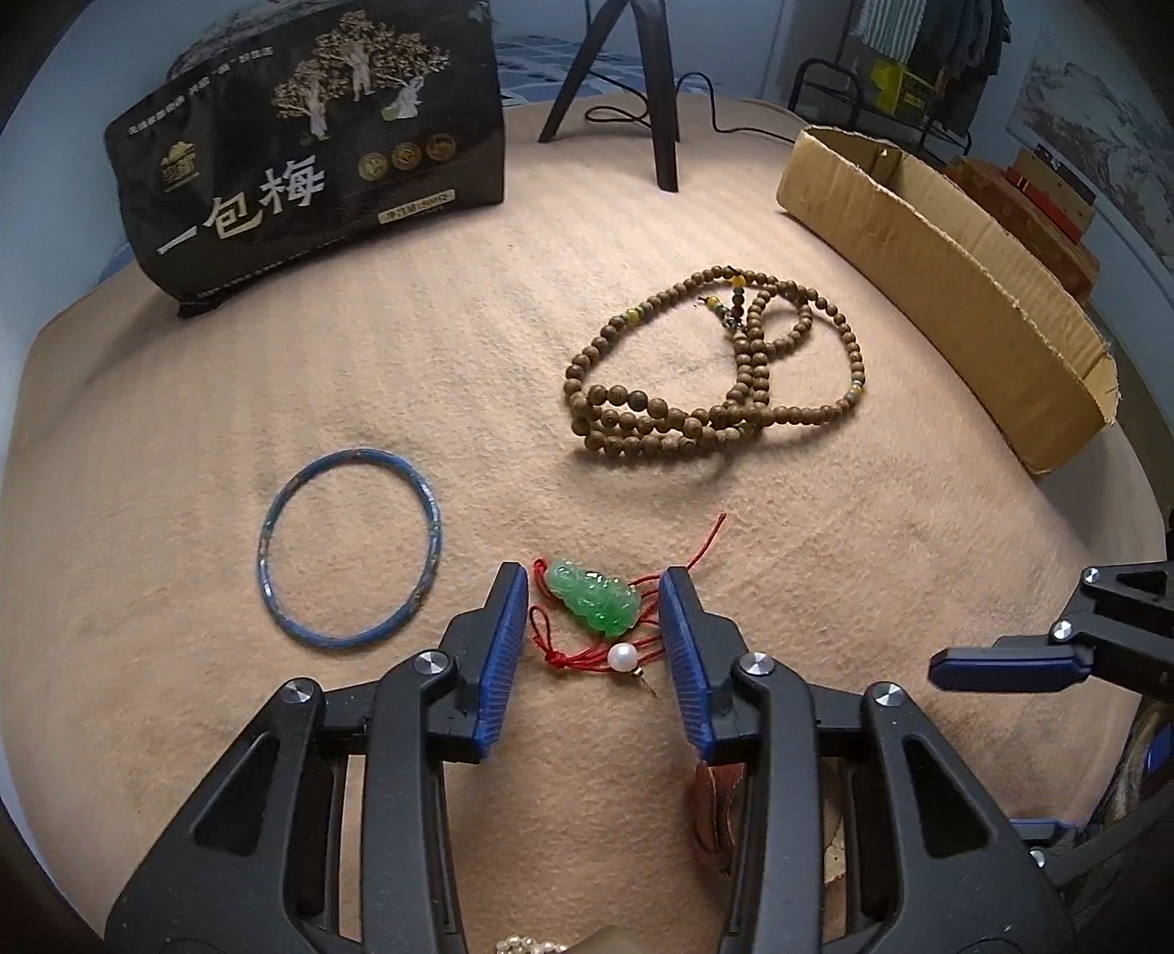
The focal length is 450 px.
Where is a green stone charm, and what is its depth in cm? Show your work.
Position in the image: (601, 601)
Opposite edges: (547, 569), (635, 622)
Size in pixels = √((635 - 547)² + (622 - 569)²) = 103 px
Real size ≈ 3.0 cm
Depth = focal length · real size / size in pixels = 450 · 3.0 / 103 = 13.1 cm
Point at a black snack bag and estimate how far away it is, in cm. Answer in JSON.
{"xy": [348, 120], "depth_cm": 16.3}
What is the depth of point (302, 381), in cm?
16.4
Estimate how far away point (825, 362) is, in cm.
18.4
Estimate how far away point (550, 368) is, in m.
0.171
